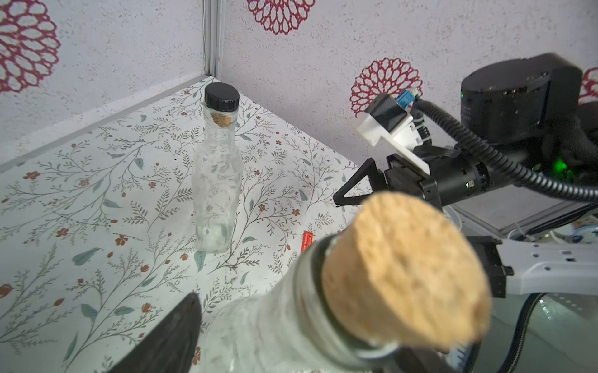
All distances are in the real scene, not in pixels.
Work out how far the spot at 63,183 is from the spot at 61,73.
19.7cm
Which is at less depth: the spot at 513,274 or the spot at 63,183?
the spot at 513,274
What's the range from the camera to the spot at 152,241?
33.8cm
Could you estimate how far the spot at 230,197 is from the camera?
25.3cm
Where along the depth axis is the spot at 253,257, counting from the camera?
36.7cm
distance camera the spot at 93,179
37.1cm
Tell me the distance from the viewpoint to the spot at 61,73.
38.4cm
